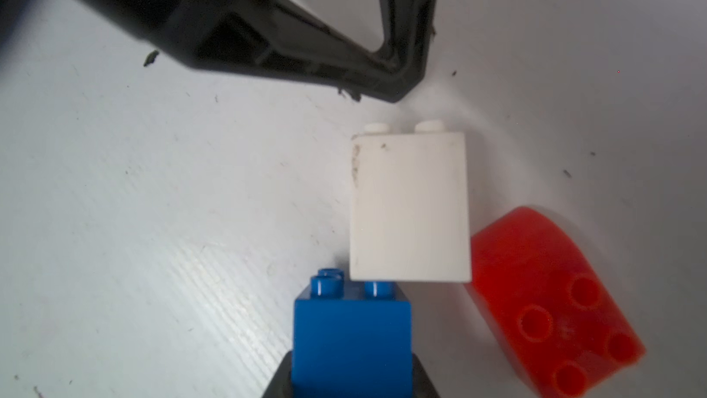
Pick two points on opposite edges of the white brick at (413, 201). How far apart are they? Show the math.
True size ~ 3.4 cm
Edges: (350, 201), (469, 201)
Size in pixels = 469 - 350 = 119 px
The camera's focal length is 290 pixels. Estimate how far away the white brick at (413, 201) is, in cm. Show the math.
Distance from the camera = focal length * true size / size in pixels = 290 * 3.4 / 119 = 8.3 cm
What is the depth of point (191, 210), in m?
0.118
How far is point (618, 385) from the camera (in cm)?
9.8
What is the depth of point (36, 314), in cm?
12.0
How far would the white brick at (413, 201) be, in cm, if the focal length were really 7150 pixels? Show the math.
Distance from the camera = focal length * true size / size in pixels = 7150 * 3.4 / 119 = 204.3 cm
